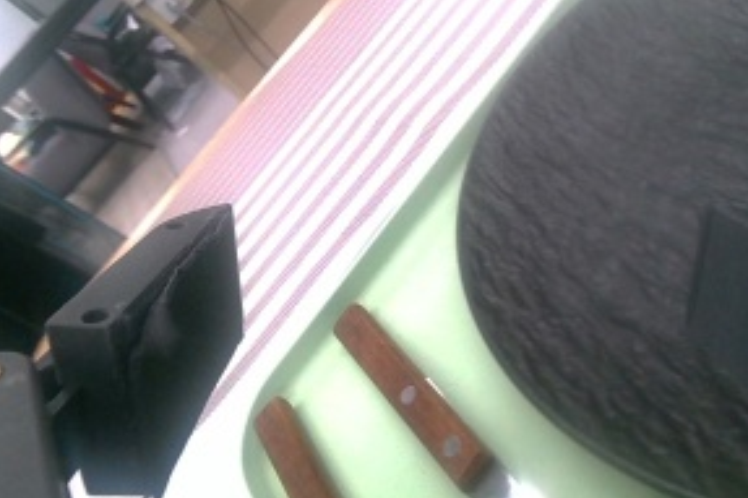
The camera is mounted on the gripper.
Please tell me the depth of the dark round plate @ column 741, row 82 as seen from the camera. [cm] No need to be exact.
18 cm
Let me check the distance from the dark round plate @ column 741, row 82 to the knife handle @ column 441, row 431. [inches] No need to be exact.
6 in
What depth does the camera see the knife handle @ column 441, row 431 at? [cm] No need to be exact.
16 cm
